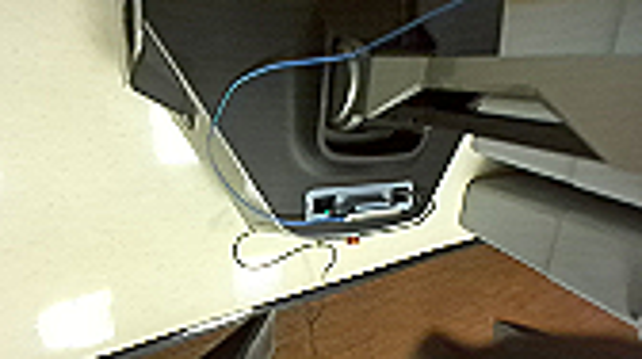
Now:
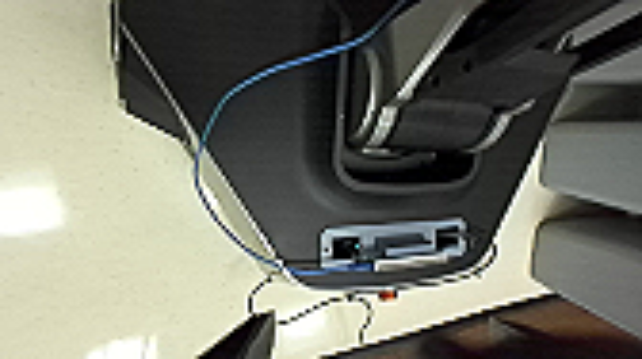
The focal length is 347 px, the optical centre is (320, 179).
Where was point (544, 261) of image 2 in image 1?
[471, 212]
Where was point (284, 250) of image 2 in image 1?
[277, 206]
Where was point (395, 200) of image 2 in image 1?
[362, 167]
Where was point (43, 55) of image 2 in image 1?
[27, 23]
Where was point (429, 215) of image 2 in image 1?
[387, 178]
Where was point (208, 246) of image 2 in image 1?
[191, 204]
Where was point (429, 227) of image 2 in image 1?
[387, 188]
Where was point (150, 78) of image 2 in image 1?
[169, 68]
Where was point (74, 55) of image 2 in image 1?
[59, 24]
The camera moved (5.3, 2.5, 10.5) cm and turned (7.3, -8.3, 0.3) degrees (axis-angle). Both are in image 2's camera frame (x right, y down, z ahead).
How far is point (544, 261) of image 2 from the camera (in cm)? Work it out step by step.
Same point in image 1: (471, 212)
Lens distortion: small
Corrected for the turn = (471, 212) rotated by (-7.3, 8.3, -0.3) degrees = (540, 261)
Parallax in x = 540 − 544 = -4 px, too small to triangulate
Depth ≈ 102.8 cm
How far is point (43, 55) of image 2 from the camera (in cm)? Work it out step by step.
Same point in image 1: (27, 23)
Lens distortion: small
Corrected for the turn = (27, 23) rotated by (-7.3, 8.3, -0.3) degrees = (114, 87)
Parallax in x = 114 − 43 = 71 px
Pixels from centre = 114 − 320 = -206 px
Depth = (focal length × move right − pixels from centre × move ahead) ÷ parallax = (347 × 5.3 − (-206) × 10.5) ÷ 71 = (1839.1 − (-2163)) ÷ 71 = 4002.1 ÷ 71 = 56.4 cm
